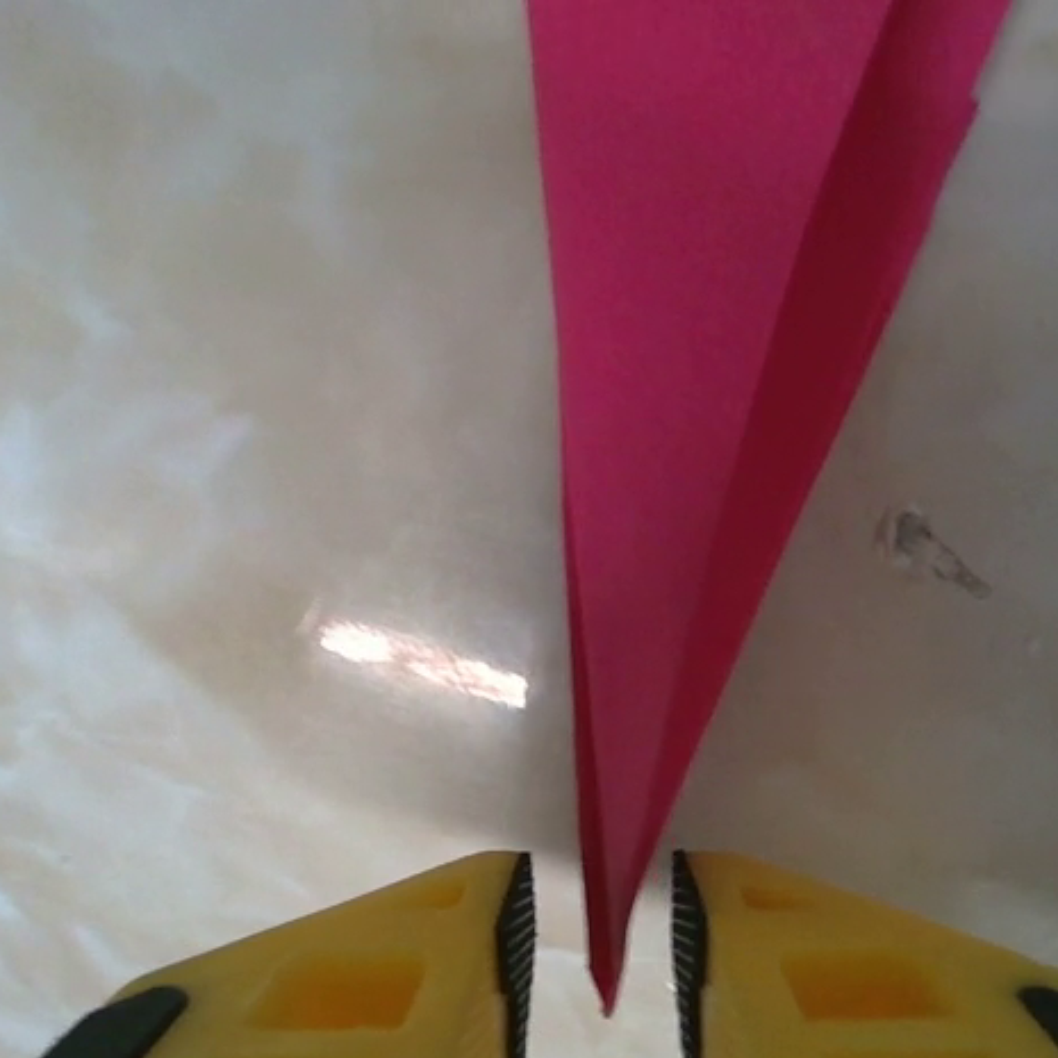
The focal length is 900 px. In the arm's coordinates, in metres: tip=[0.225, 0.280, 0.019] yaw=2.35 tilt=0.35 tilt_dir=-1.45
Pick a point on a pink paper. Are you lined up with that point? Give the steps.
Pink paper: pixel (711, 342)
Where the gripper would land: (610, 882)
Error right in the picture ~ 0.009 m
Error up in the picture ~ 0.056 m
Picture right, in the arm's axes = (cos(yaw), sin(yaw)) = (cos(2.35), sin(2.35)) = (-0.703, 0.711)
Picture up, in the arm's axes = (-sin(yaw), cos(yaw)) = (-0.711, -0.703)
Move = error right * picture right + error up * picture up = 0.009 * (-0.703, 0.711) + 0.056 * (-0.711, -0.703) = (-0.046, -0.033) m
Goal = tip + move = (0.225, 0.280) + (-0.046, -0.033) = (0.179, 0.247) m
Length of the move = sqrt((-0.046)**2 + (-0.033)**2) = 0.057 m
Lined up (within 0.02 m)? 0.057 >= 0.02, so no
